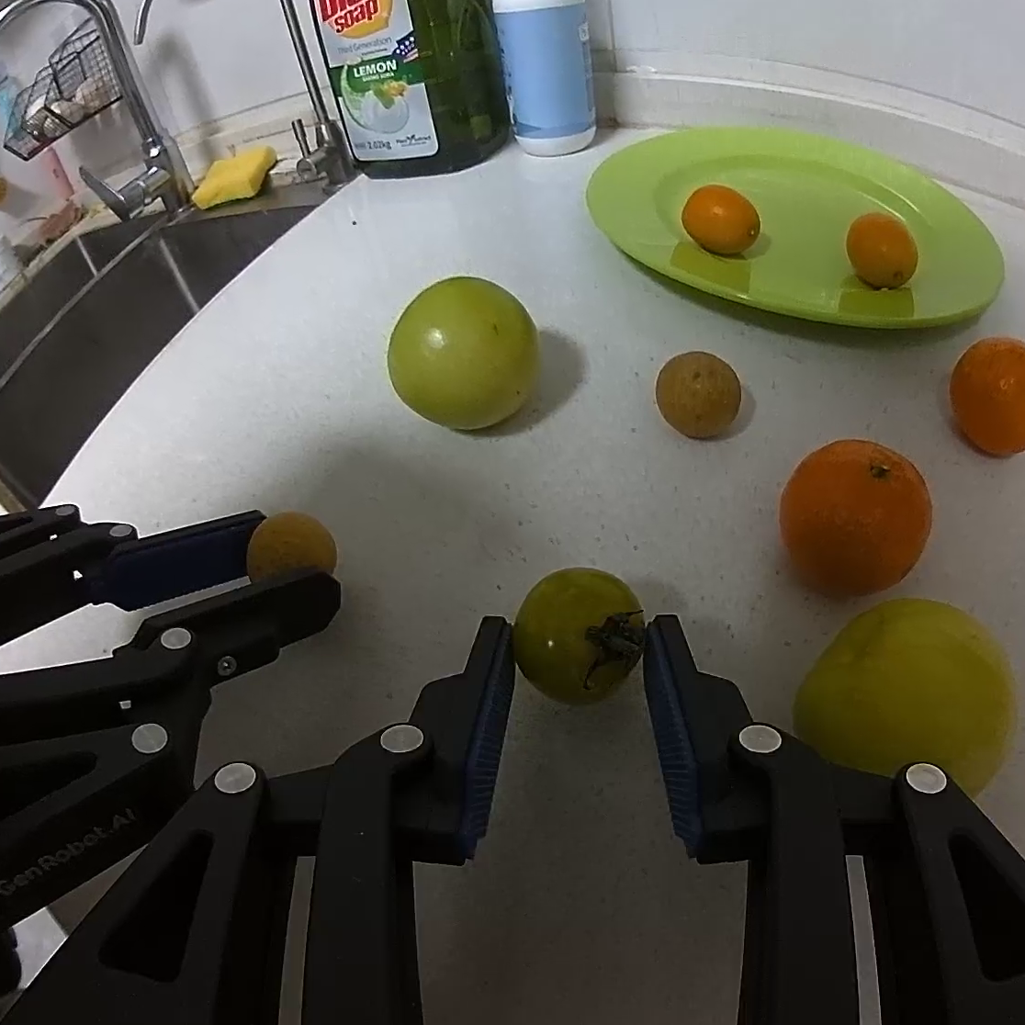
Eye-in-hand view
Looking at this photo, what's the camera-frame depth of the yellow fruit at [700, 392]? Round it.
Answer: 17cm
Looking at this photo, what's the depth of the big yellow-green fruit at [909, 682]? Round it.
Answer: 9cm
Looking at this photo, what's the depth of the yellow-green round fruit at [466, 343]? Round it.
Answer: 16cm
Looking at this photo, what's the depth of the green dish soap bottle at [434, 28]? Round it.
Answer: 26cm
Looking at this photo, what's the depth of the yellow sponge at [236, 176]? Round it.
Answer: 43cm
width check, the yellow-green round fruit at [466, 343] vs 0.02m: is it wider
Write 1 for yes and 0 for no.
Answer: 1
